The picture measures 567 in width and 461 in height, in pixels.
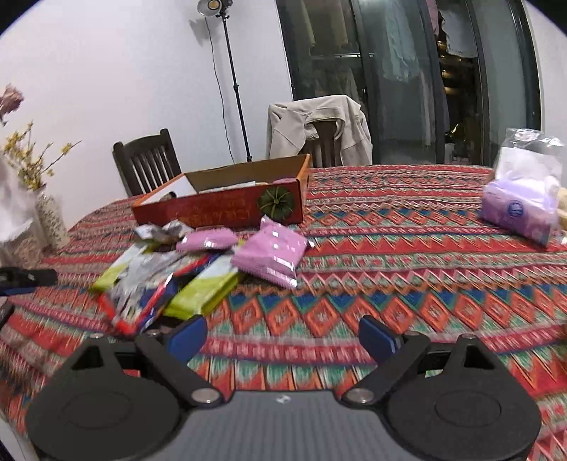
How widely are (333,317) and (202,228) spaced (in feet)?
0.973

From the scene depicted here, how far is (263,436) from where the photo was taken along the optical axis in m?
0.043

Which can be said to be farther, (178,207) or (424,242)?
(178,207)

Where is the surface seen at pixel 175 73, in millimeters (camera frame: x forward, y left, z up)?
(1169, 642, 1071)

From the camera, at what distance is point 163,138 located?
1153mm

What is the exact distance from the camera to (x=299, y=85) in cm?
173.7

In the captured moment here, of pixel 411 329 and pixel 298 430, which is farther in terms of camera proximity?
pixel 411 329

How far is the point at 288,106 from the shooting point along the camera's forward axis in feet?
3.918

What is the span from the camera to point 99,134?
0.771 meters

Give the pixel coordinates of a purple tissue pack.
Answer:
(520,209)

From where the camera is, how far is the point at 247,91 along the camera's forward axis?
163.6 centimetres

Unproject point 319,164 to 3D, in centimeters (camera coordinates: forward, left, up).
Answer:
(133.2, -18.4, 48.6)

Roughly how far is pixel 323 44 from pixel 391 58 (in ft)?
2.210

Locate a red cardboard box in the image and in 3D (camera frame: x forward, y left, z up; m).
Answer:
(219, 209), at (0.416, 0.106, 0.075)

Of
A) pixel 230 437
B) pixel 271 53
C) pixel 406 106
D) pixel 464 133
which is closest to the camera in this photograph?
pixel 230 437

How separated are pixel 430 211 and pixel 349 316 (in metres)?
0.272

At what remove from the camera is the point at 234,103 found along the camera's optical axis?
1.648 metres

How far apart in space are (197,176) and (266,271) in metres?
0.458

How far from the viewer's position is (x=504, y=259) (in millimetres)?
246
